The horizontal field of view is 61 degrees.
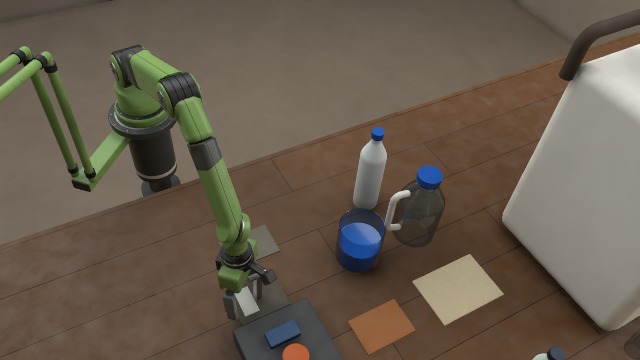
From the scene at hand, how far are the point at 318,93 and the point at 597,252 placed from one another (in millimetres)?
1963

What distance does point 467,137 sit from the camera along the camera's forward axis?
166.4 cm

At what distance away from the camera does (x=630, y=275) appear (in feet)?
3.65

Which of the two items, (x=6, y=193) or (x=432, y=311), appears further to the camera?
(x=6, y=193)

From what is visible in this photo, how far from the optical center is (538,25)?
11.574 ft

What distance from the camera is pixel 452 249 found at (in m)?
1.38

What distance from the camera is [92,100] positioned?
9.112 ft

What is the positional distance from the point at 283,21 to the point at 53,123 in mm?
2446

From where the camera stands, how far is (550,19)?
138.02 inches

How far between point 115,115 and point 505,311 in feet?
3.47

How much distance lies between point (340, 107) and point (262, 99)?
41.6 centimetres

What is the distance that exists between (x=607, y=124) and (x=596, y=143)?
5.0 centimetres

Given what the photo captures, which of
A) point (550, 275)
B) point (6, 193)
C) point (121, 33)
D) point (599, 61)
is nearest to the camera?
point (599, 61)

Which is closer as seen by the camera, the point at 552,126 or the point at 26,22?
the point at 552,126

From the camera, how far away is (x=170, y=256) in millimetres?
1313

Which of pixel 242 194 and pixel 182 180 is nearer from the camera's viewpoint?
pixel 242 194

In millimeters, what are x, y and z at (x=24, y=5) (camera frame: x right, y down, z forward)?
(-1736, -1025, 3176)

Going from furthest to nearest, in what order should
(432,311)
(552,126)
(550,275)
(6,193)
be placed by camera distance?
(6,193) → (550,275) → (432,311) → (552,126)

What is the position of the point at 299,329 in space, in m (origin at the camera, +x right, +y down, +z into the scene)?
(-0.044, 0.319, 1.154)

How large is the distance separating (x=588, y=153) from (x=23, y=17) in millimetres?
3265

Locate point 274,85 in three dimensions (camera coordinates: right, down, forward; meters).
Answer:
(-0.248, -0.516, 2.949)

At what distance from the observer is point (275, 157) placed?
5.106ft

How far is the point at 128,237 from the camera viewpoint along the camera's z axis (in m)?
1.34
